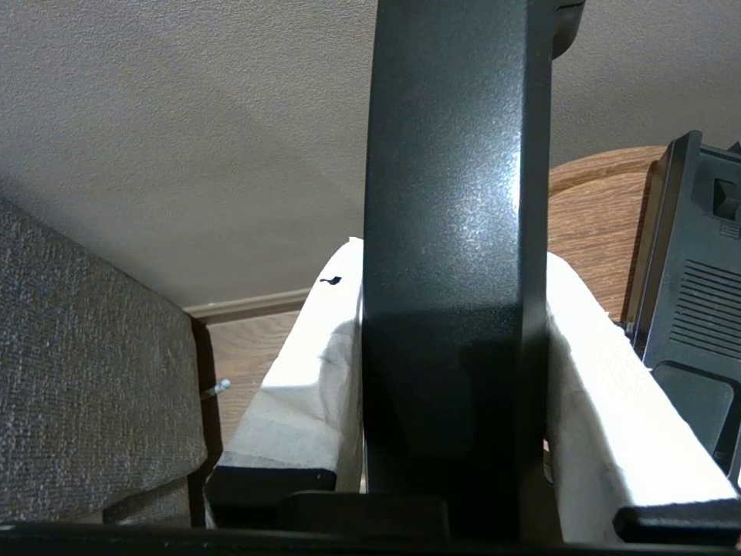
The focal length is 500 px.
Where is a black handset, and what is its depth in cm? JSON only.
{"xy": [457, 232], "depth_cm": 8.9}
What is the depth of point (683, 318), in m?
0.291
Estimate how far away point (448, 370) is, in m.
0.089
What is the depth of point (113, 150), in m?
0.410
